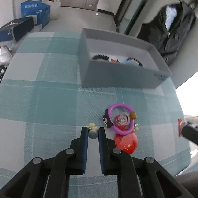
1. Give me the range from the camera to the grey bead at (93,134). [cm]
I'd say 12.0cm.
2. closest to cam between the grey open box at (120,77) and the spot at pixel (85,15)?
The grey open box at (120,77), I think.
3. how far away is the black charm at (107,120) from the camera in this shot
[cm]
It's roughly 15.2cm from the lens.
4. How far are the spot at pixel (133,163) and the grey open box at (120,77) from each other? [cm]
That's roughly 13.7cm.
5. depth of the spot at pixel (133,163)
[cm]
Approximately 6.2cm.
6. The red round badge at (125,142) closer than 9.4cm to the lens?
no
